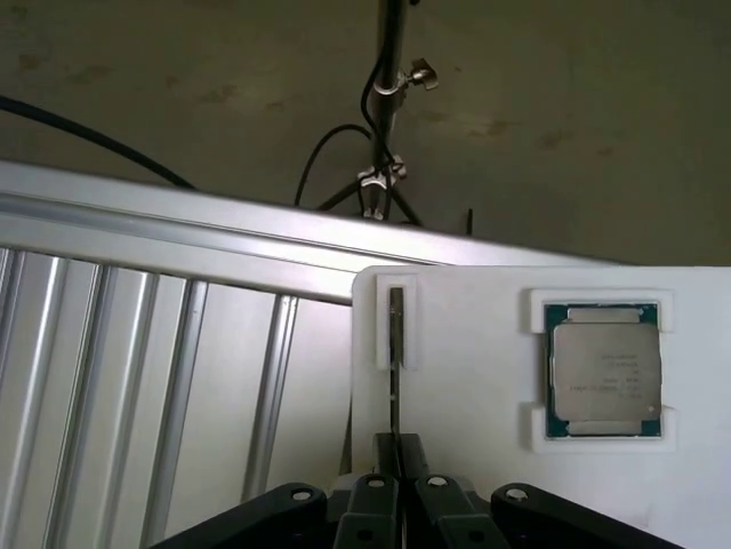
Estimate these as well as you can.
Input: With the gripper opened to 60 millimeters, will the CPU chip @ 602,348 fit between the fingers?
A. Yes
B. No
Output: A. Yes
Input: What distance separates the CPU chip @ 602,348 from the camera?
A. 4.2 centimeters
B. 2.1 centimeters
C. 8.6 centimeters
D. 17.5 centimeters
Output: D. 17.5 centimeters
